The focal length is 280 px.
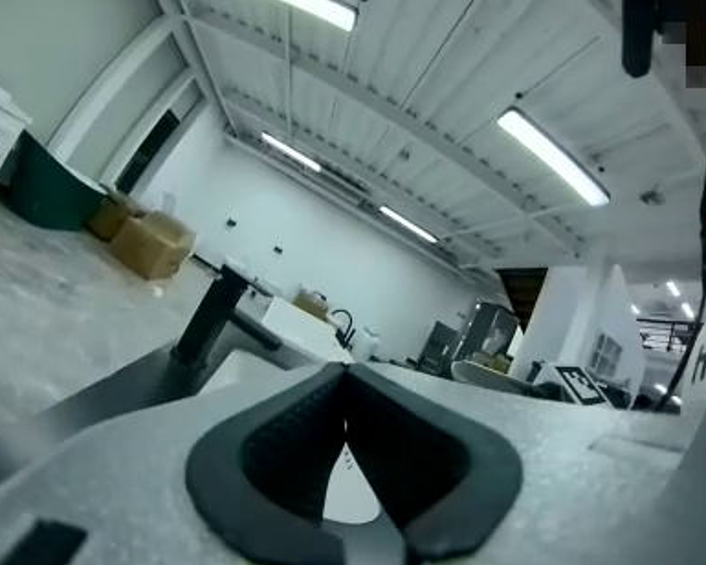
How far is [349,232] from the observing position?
207.77 inches

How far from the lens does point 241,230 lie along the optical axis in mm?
5014

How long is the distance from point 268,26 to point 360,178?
2.651 m

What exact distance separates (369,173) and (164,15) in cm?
370.4

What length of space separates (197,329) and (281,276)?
4.864 metres

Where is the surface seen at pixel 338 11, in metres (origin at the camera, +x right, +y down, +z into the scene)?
(-0.089, -1.831, 1.346)

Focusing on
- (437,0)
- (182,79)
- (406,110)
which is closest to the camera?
(437,0)

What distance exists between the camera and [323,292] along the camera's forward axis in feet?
17.246

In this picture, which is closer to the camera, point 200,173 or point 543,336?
point 543,336

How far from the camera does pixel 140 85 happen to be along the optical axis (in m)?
2.442

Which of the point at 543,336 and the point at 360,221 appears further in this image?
the point at 360,221

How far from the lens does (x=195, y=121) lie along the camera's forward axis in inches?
150.09

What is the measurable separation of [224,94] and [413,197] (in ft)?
12.100

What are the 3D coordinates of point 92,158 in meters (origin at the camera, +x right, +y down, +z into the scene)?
(-3.344, -1.427, 2.487)

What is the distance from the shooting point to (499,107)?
6.269 feet

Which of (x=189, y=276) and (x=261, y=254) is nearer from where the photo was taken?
(x=189, y=276)

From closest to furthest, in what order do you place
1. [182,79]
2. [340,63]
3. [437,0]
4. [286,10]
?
[437,0] < [286,10] < [340,63] < [182,79]

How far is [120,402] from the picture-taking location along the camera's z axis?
0.258 meters

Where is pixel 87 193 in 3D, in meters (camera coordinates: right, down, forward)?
(-2.689, -0.775, 2.032)

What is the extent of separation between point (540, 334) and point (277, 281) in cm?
440.6

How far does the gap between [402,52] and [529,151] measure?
1.520 meters

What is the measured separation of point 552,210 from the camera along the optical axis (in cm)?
253.1

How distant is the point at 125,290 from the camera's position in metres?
2.146
